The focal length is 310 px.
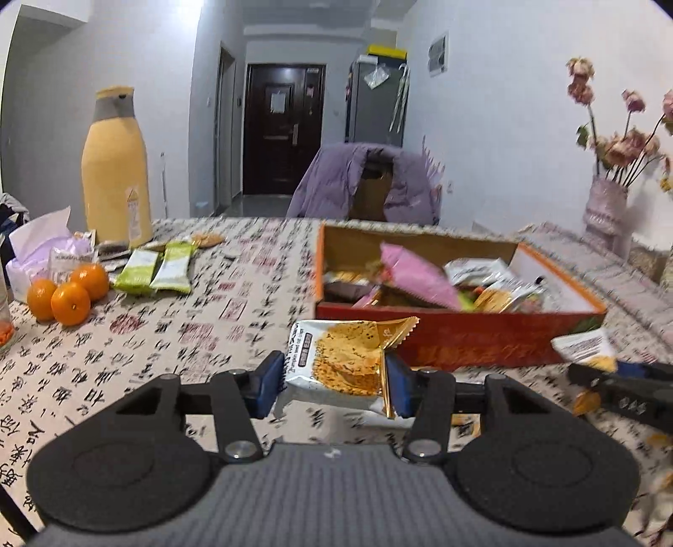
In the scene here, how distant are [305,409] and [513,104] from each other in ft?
5.196

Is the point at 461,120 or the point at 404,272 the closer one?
the point at 404,272

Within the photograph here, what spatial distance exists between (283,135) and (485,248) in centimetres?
452.0

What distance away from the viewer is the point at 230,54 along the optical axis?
2.988 metres

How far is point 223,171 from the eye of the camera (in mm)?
3592

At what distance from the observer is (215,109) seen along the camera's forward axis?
2.984m

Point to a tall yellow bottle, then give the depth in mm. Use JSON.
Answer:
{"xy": [115, 168], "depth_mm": 423}

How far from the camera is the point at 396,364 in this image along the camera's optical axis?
127 millimetres

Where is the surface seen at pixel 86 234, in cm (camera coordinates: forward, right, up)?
(44.4, -45.6, 8.4)

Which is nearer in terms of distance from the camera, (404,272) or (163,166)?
(404,272)

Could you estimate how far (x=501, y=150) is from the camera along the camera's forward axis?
131.8 centimetres

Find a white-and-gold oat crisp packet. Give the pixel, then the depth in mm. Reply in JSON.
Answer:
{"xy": [340, 358], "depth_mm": 146}

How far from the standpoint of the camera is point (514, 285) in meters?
0.293

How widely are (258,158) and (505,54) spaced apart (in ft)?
12.942

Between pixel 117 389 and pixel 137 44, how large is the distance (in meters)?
3.137

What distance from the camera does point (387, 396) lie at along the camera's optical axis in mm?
124

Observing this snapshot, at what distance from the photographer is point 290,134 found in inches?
170.50

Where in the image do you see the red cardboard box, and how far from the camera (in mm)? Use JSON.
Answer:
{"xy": [462, 336], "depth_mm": 252}

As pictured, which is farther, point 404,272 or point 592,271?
point 592,271

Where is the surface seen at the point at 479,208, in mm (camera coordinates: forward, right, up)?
(1584, 808, 400)
